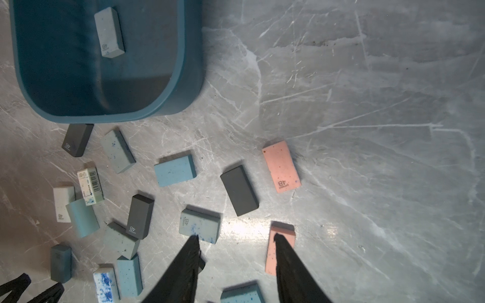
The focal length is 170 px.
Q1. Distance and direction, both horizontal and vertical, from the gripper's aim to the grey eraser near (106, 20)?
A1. left by 15 cm; up by 12 cm

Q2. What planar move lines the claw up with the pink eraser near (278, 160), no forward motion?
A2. right by 4 cm; up by 0 cm

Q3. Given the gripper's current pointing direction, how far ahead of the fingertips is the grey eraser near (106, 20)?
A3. 17 cm

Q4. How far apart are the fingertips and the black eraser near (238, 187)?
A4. 8 cm

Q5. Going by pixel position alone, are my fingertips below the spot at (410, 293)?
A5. no

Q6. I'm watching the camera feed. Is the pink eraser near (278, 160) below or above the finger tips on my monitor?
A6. above

